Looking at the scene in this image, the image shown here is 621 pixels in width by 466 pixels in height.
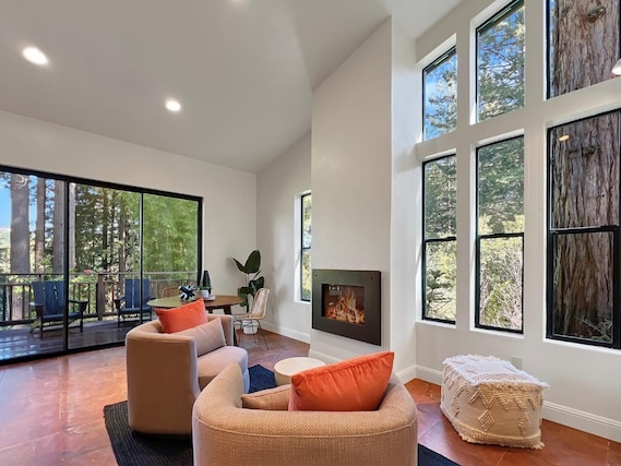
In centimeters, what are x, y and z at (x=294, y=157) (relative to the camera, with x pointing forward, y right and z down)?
(547, -27, -127)

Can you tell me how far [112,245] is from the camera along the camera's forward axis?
4885mm

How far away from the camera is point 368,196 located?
351 cm

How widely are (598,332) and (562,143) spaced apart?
1.55m

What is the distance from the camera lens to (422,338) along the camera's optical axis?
3.52m

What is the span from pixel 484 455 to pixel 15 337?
543 centimetres

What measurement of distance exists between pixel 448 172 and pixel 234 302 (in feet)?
9.66

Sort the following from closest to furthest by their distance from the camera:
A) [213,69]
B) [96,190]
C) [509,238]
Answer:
[509,238] < [213,69] < [96,190]

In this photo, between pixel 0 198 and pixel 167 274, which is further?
pixel 167 274

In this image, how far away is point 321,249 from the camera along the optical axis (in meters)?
4.14

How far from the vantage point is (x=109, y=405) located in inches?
113

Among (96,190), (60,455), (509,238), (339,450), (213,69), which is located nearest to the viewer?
(339,450)

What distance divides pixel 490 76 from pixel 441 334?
2658 millimetres

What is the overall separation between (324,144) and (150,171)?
281 cm

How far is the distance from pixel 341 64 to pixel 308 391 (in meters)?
3.77

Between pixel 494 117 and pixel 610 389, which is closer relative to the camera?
pixel 610 389

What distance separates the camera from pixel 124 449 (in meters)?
2.22

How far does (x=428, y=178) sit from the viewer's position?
146 inches

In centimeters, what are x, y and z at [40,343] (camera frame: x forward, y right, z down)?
(434, -360, 147)

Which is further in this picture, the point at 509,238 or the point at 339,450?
the point at 509,238

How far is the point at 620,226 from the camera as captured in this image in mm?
2396

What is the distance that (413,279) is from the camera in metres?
3.58

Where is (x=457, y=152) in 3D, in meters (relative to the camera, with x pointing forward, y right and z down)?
(3.30, 1.50, -0.82)
